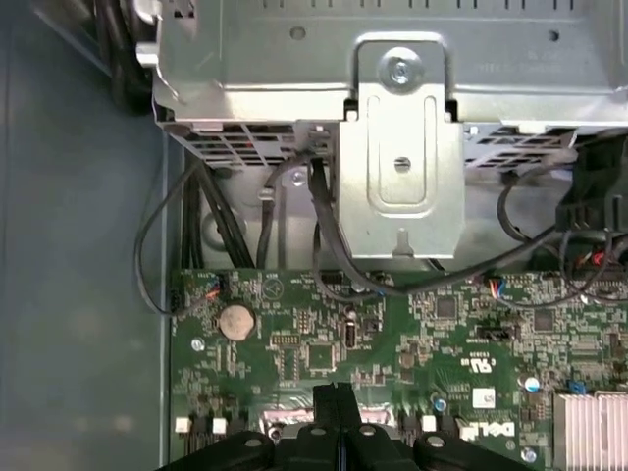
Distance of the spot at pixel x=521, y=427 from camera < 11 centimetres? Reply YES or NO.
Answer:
NO
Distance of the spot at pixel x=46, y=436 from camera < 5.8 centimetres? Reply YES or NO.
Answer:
NO
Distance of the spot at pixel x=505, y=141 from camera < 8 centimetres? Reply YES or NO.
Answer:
NO
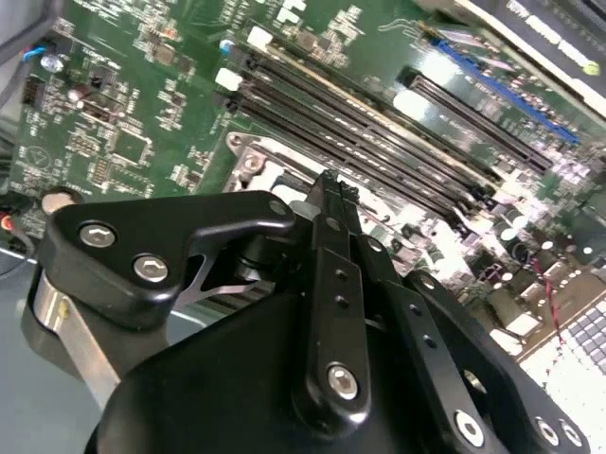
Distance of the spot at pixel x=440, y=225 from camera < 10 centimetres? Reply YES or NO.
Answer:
NO
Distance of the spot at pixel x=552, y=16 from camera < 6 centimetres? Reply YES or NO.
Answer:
NO
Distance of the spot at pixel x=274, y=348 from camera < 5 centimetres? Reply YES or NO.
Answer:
NO
